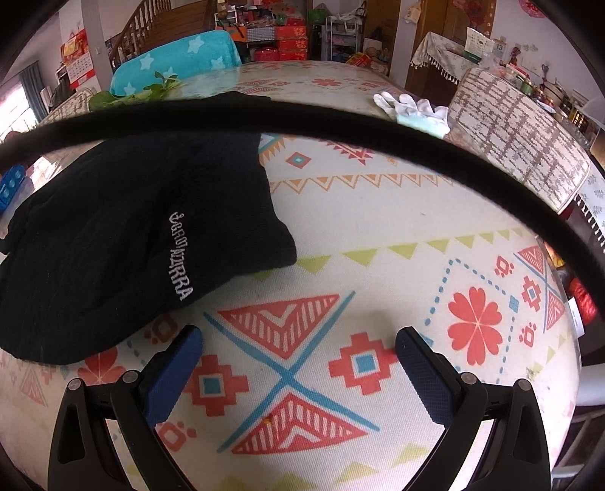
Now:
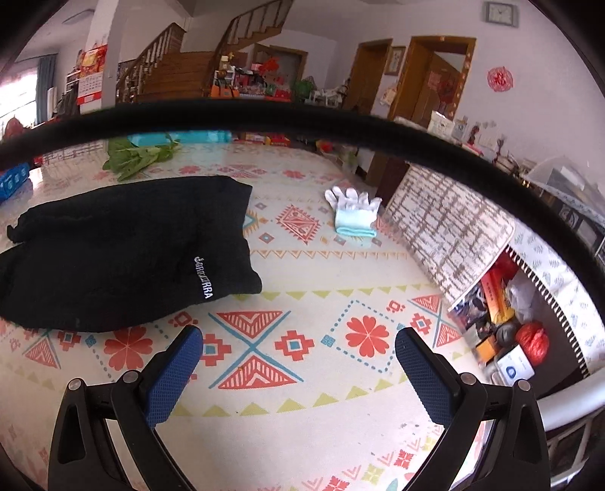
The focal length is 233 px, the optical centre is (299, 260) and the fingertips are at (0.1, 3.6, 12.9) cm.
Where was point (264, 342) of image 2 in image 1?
[308, 364]
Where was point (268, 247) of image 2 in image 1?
[303, 173]
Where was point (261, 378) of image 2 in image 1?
[306, 434]
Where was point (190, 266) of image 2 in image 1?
[167, 232]
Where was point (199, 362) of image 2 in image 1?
[196, 410]
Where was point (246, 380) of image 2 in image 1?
[279, 439]
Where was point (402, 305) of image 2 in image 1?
[510, 263]
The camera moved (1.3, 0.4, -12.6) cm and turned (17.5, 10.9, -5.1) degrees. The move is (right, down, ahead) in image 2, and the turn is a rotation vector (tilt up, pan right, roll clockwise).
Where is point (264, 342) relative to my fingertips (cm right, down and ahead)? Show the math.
In image 1: (308, 364)
Lens distortion: small
Corrected for the turn = (308, 364) rotated by (-17.5, -10.9, 5.1) degrees = (245, 468)
Shift in y = 468 - 342 = 126 px
Pixels from centre = 468 - 260 = 208 px
Depth = (focal length * move down - pixels from centre * move ahead) / shift = (233 * 0.4 - 208 * (-12.6)) / 126 = (93.2 - (-2620.8)) / 126 = 2714 / 126 = 21.5 cm
Right of the camera: about -3.4 cm
Down from the camera: about 8.0 cm
Offset = (right, down, depth) - fingertips = (-3.4, 8.0, 21.5) - (0.1, 3.6, 12.9) = (-3.5, 4.4, 8.6) cm
Is that point where the fingertips would close? no
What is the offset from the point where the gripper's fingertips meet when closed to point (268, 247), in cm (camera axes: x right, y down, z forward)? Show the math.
In image 1: (303, 173)
Lens distortion: small
Corrected for the turn = (303, 173) rotated by (-17.5, -10.9, 5.1) degrees = (263, 246)
Shift in x = 263 - 268 = -5 px, too small to triangulate
Depth: about 31.9 cm
Right of the camera = (x - centre x) * depth / focal length = (268 - 299) * 31.9 / 233 = -4.2 cm
Down from the camera = (y - centre y) * depth / focal length = (247 - 260) * 31.9 / 233 = -1.8 cm
Offset = (right, down, depth) - fingertips = (-4.2, -1.8, 31.9) - (0.1, 3.6, 12.9) = (-4.3, -5.4, 19.0) cm
Is that point where the fingertips would close? no
